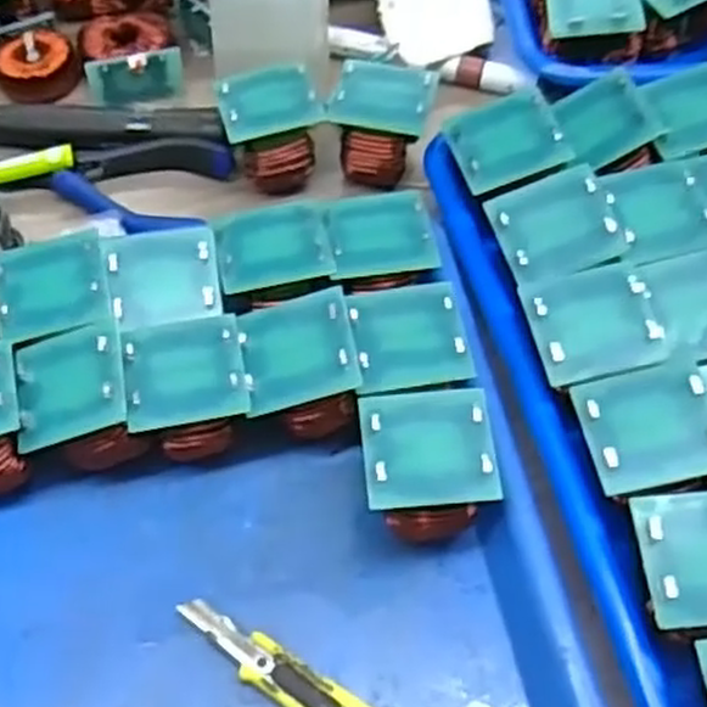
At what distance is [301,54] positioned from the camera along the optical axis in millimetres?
464

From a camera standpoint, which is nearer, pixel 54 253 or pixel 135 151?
pixel 54 253

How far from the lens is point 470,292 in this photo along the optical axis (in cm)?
41.3

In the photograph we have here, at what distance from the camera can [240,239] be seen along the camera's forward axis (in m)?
0.398

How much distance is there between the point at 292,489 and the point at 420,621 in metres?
0.074

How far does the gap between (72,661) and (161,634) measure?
0.034m

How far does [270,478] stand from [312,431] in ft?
0.087

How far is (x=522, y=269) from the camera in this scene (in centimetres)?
40.0

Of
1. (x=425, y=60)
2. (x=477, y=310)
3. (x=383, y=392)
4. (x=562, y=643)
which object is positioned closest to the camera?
(x=562, y=643)

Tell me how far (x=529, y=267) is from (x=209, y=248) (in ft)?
0.439

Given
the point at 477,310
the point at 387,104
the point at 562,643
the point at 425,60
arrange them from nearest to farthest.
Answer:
the point at 562,643, the point at 477,310, the point at 387,104, the point at 425,60

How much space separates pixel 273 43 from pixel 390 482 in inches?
9.39

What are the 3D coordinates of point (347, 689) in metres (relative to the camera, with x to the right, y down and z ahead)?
(-0.002, 0.120, 0.331)

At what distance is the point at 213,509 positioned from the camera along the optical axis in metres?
0.376

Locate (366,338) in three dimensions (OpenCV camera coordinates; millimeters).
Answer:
(5, -5, 367)

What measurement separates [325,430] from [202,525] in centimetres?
6.3

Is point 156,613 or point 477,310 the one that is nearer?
point 156,613

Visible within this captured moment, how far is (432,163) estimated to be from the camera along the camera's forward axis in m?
0.456

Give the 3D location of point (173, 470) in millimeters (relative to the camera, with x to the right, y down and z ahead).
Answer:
(-75, 49, 385)

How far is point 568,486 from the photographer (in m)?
0.354

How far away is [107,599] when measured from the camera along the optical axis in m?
0.353

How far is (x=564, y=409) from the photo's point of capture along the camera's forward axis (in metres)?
0.371
